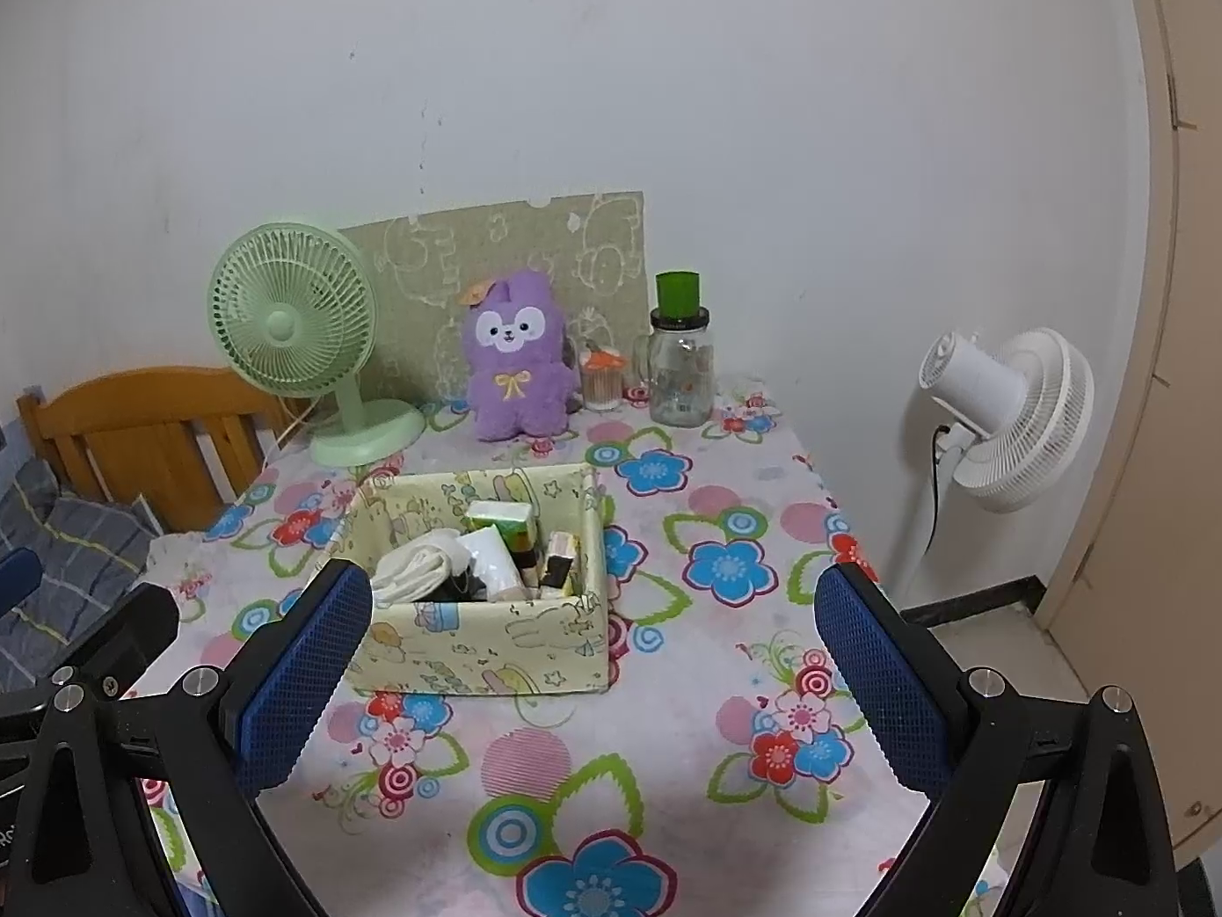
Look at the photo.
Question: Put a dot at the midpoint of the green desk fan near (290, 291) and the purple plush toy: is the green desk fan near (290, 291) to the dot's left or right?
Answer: left

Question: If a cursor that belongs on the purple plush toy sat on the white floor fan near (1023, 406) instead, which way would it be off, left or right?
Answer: right

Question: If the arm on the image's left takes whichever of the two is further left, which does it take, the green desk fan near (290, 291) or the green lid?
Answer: the green desk fan

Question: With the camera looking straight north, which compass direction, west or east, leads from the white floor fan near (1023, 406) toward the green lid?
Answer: west

